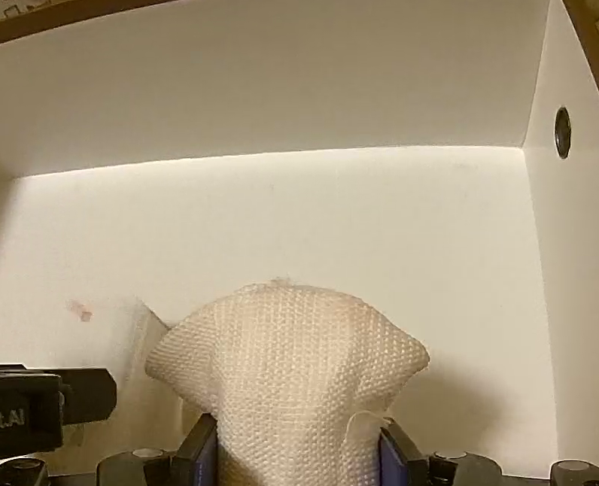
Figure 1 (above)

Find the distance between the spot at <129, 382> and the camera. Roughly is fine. 9 inches
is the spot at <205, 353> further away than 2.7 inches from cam yes
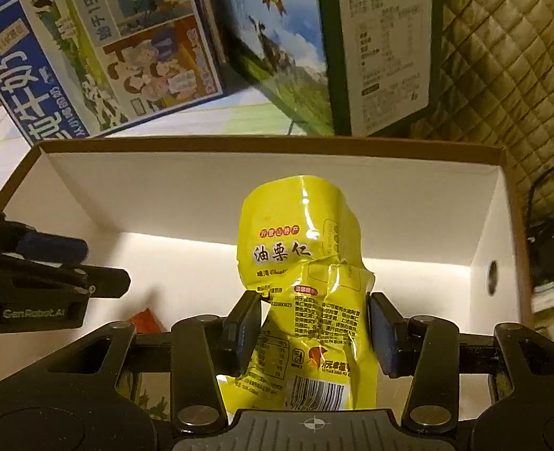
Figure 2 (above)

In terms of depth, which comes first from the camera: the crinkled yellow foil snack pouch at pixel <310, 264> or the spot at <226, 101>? the crinkled yellow foil snack pouch at pixel <310, 264>
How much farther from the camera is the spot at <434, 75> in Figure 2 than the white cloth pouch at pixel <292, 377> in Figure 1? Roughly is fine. 8 inches
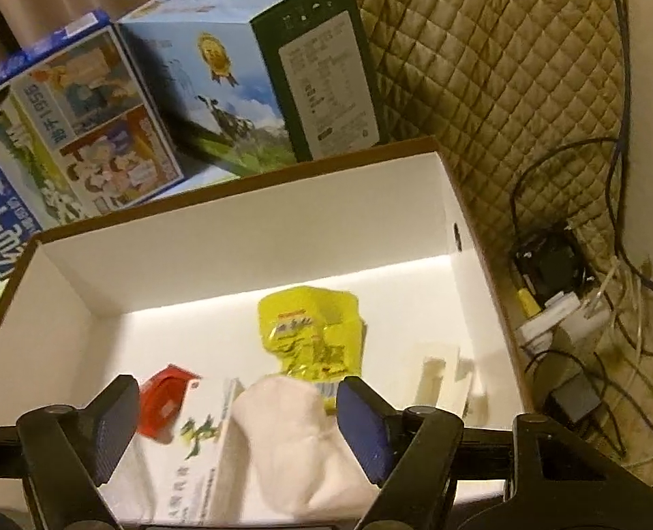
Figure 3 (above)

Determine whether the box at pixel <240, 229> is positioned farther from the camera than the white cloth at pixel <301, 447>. yes
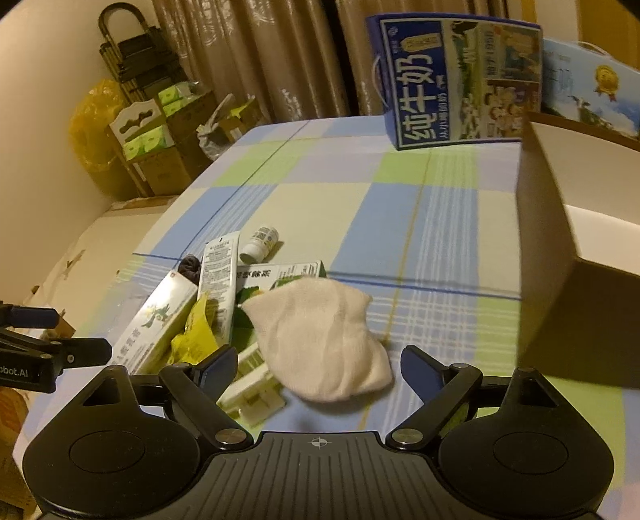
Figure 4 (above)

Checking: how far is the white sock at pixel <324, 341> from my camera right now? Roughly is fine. 7 inches
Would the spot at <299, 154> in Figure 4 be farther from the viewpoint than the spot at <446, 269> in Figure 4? yes
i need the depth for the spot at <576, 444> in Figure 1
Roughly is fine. 7 inches
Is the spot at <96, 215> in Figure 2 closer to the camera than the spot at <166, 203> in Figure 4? yes
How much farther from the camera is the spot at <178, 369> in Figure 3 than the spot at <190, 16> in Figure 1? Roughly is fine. 7 inches
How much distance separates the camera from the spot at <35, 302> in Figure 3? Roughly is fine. 15 inches
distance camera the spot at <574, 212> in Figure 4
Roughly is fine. 11 inches
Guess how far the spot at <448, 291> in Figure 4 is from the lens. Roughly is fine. 10 inches
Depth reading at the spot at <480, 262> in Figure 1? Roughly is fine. 10 inches
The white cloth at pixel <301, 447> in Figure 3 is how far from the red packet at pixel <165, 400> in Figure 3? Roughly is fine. 6 inches
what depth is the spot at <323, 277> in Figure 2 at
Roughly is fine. 5 inches
